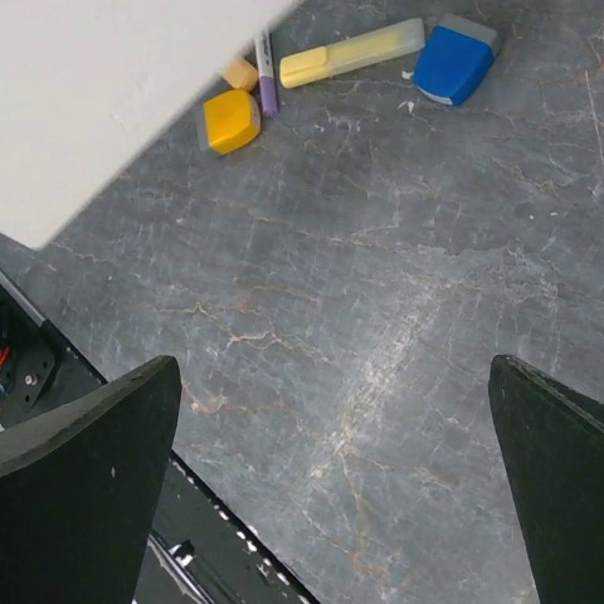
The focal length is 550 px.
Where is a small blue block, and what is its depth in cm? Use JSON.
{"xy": [462, 47], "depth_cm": 35.8}
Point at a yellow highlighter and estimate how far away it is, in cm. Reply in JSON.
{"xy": [395, 40], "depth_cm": 39.1}
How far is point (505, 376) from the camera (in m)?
0.134
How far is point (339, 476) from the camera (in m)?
0.385
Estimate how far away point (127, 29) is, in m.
0.245
